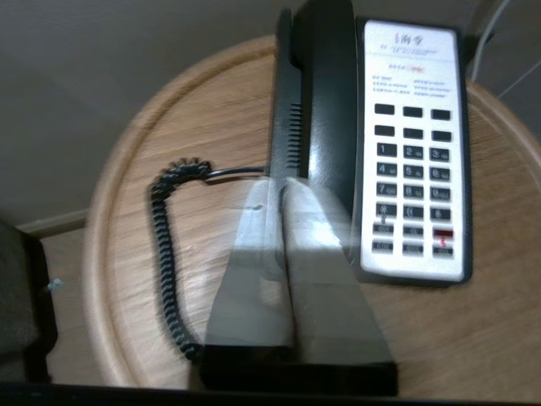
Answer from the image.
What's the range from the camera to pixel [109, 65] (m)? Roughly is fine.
Maybe 0.43 meters.

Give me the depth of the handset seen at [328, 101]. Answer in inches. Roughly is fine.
Depth: 9 inches.

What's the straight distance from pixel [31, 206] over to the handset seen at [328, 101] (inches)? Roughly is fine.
They're about 28 inches apart.

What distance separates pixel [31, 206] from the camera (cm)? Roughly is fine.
Roughly 71 centimeters from the viewpoint.

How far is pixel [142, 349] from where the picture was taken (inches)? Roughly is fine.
About 10 inches from the camera.

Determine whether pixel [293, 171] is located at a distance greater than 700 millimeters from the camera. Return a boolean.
False

